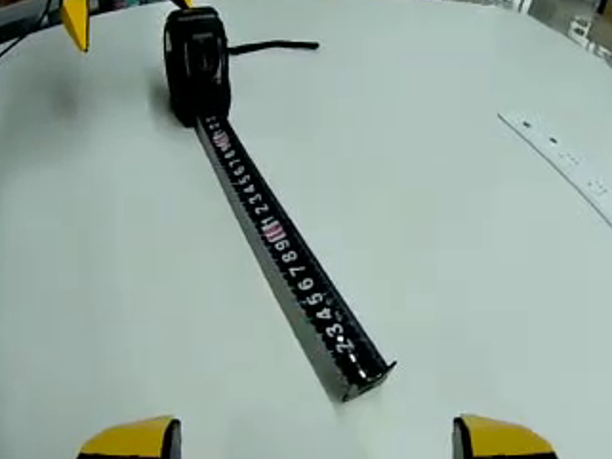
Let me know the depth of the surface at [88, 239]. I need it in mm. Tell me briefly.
Looking through the camera, the surface at [88, 239] is about 224 mm away.
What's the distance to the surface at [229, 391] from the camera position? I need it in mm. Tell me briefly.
Measured from the camera, the surface at [229, 391] is 175 mm away.
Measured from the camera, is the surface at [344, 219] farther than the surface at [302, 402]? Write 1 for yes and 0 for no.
1
